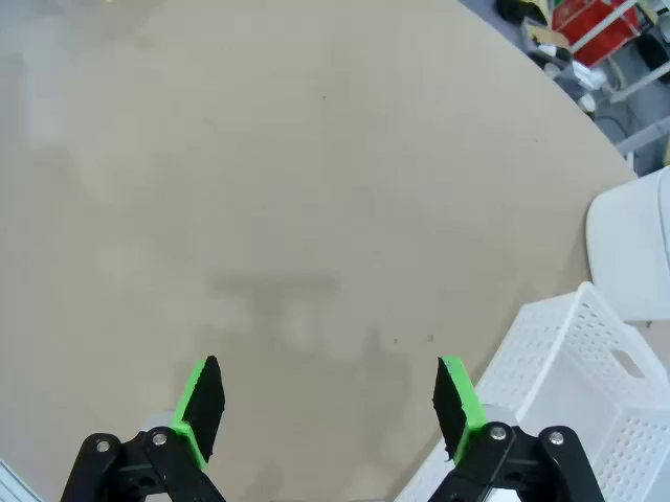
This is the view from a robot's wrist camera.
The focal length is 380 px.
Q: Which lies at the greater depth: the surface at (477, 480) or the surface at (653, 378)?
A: The surface at (653, 378).
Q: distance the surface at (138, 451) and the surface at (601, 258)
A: 0.350m.
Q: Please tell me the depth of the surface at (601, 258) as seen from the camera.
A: 0.278m.
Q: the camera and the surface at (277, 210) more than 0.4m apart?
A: No.
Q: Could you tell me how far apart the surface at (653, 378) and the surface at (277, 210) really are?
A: 0.326m.
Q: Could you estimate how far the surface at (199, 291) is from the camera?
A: 0.235m.
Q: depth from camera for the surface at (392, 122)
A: 0.277m.
